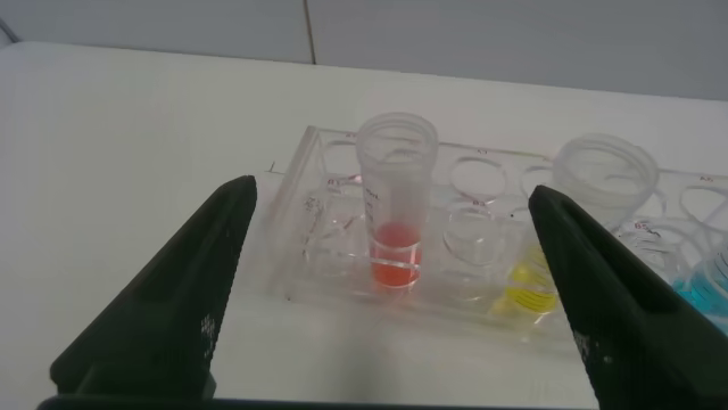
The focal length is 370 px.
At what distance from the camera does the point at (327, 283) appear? Its depth is about 236 mm.
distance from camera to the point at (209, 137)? It's roughly 324 mm from the lens.
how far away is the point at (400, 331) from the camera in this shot Around 216 mm.
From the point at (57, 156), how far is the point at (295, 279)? I'd say 253 mm.
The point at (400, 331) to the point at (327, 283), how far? ~55 mm
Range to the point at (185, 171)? Close to 301 mm.
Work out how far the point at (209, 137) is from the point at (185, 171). Somewhere around 41 mm.
